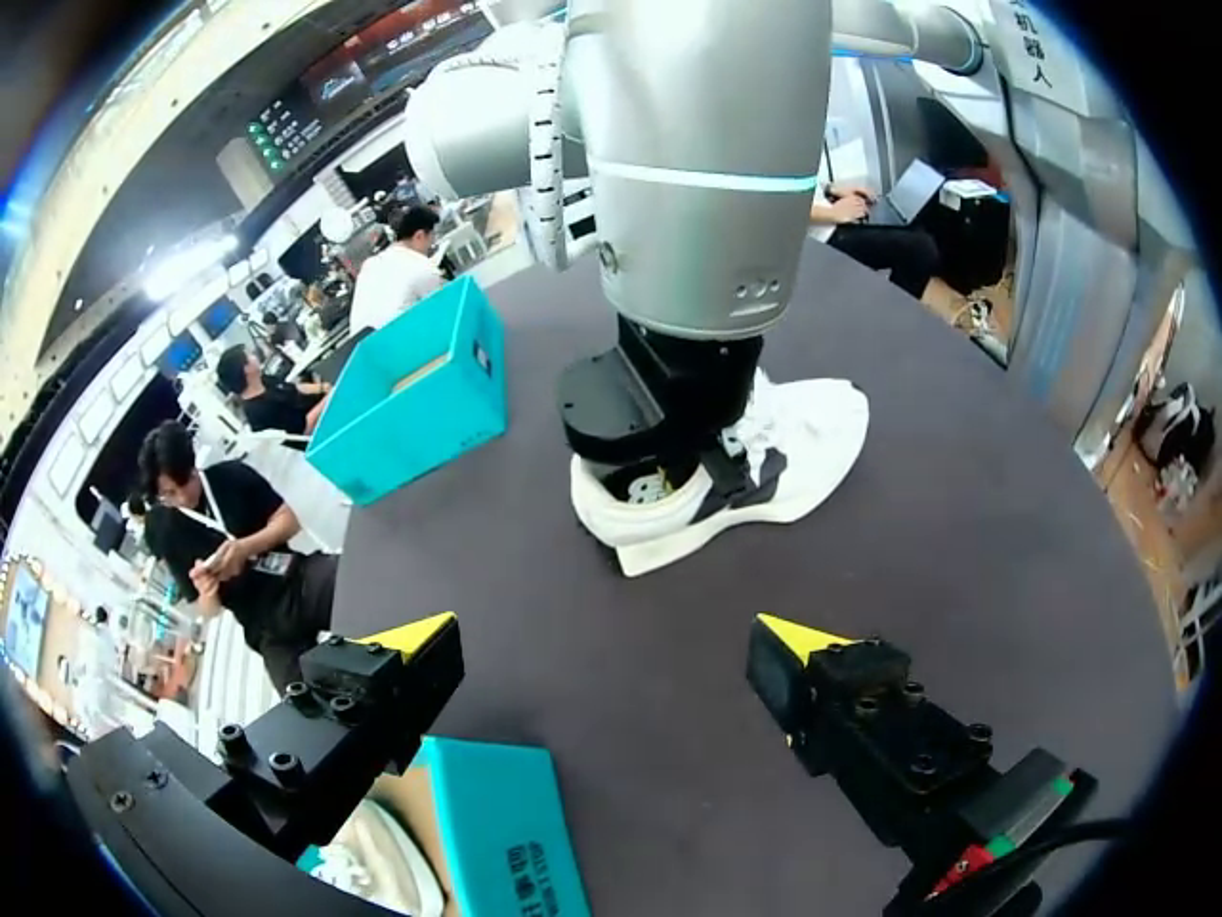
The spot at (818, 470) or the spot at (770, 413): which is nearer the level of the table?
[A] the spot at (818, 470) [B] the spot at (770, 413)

[A] the spot at (818, 470)

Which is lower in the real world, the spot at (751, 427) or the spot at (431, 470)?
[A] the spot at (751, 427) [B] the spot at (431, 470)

[B] the spot at (431, 470)

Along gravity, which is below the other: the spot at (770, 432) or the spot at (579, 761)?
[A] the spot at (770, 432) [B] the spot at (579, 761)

[B] the spot at (579, 761)

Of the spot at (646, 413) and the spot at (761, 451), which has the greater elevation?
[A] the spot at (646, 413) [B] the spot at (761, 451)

[A] the spot at (646, 413)

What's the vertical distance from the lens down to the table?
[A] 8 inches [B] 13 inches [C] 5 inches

[B] 13 inches

